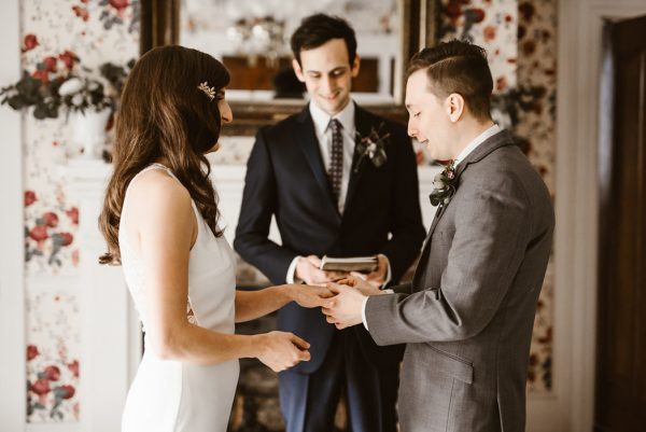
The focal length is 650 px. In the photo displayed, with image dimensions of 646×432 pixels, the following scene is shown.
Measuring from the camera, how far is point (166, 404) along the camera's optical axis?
1.49 m

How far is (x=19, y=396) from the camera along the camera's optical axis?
3549 millimetres

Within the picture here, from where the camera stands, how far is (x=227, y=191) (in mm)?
3439

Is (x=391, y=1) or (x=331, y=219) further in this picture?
(x=391, y=1)

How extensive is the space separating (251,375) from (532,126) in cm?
220

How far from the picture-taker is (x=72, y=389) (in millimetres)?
3584

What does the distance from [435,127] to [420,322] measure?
19.3 inches

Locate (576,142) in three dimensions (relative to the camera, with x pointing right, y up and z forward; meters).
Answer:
(1.50, 0.43, 3.87)

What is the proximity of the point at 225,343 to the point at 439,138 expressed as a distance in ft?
2.38

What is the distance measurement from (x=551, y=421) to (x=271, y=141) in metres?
2.73

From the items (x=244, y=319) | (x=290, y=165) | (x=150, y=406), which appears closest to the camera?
(x=150, y=406)

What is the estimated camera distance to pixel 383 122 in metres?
2.37

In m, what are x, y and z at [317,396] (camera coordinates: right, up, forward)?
(-0.02, -0.59, 2.13)

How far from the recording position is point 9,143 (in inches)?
137

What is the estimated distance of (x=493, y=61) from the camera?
3.52 metres

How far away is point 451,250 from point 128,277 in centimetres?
74

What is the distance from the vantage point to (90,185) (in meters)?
3.26

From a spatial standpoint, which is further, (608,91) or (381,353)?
(608,91)

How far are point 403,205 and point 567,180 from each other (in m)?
1.97

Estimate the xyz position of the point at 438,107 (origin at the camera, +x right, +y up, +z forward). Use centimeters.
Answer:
(29, 27, 164)

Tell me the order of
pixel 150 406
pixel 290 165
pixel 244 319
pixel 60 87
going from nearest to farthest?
1. pixel 150 406
2. pixel 244 319
3. pixel 290 165
4. pixel 60 87

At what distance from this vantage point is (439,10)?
11.5ft

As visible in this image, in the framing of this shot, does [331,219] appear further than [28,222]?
No
